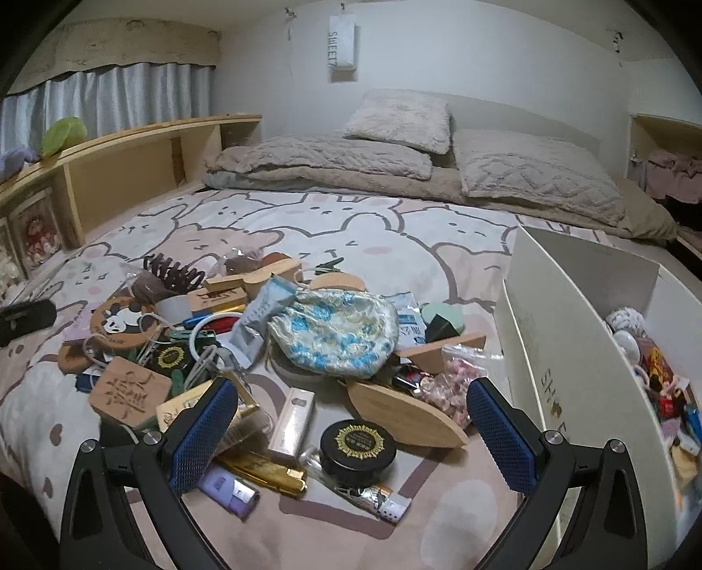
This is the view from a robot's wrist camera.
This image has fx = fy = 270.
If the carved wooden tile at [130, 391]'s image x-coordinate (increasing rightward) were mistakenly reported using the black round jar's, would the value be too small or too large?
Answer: too large
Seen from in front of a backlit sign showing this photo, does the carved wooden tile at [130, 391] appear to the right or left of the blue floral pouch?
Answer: left
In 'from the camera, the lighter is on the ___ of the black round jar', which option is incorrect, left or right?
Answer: right
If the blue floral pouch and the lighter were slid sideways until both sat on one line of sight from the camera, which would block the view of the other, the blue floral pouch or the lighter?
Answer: the lighter
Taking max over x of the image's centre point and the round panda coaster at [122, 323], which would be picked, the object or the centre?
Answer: the centre
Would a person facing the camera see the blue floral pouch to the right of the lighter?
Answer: no
